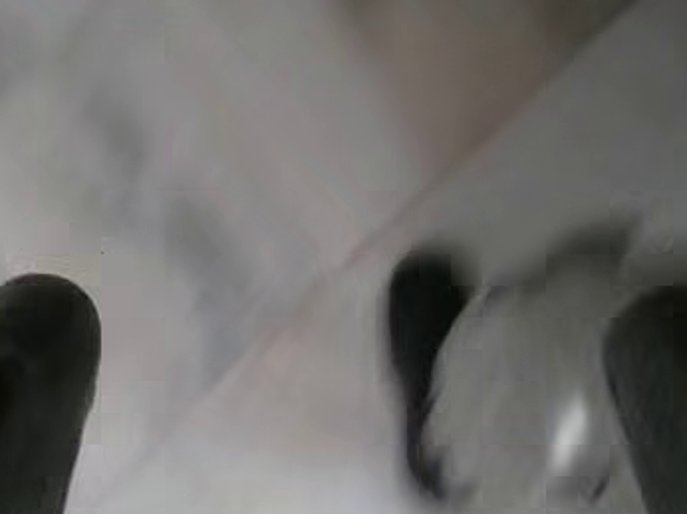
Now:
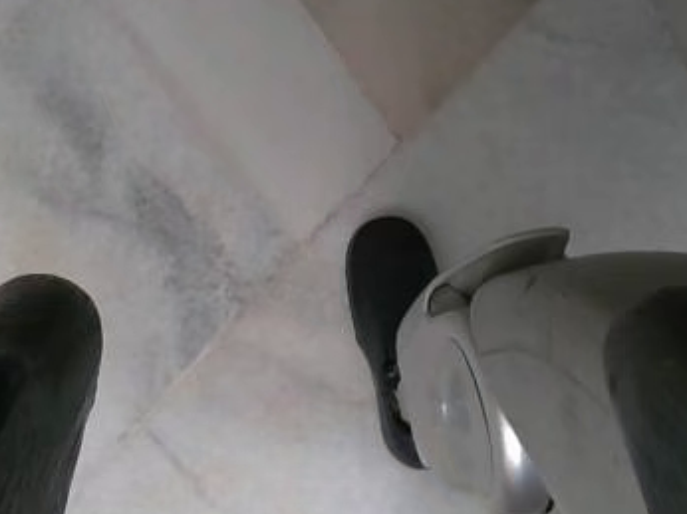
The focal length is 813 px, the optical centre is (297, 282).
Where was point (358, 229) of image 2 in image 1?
[394, 258]
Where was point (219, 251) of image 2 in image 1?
[252, 273]
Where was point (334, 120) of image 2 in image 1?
[375, 151]
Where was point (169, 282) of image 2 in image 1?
[200, 301]
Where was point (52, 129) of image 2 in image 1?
[95, 142]
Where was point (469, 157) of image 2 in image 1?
[507, 196]
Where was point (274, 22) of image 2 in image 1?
[323, 52]
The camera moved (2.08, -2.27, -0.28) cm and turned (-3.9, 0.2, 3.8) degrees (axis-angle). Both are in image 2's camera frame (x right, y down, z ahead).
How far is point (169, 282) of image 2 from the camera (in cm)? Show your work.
In image 1: (200, 301)
Lens distortion: small
Corrected for the turn = (200, 301) rotated by (3.9, -0.2, -3.8) degrees = (197, 252)
Shift in y = 252 - 282 = -30 px
Pixels from centre = 252 - 282 = -30 px
Depth = (focal length * move down - pixels from centre * move ahead) / shift = (813 * (-2.27) - (-30) * (-0.28)) / (-30) = (-1845.51 - 8.4) / (-30) = -1853.91 / (-30) = 61.8 cm
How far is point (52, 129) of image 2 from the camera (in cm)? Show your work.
In image 1: (95, 142)
Lens distortion: small
Corrected for the turn = (95, 142) rotated by (3.9, -0.2, -3.8) degrees = (78, 98)
Shift in y = 98 - 129 = -31 px
Pixels from centre = 98 - 282 = -184 px
Depth = (focal length * move down - pixels from centre * move ahead) / shift = (813 * (-2.27) - (-184) * (-0.28)) / (-31) = (-1845.51 - 51.52) / (-31) = -1897.03 / (-31) = 61.2 cm
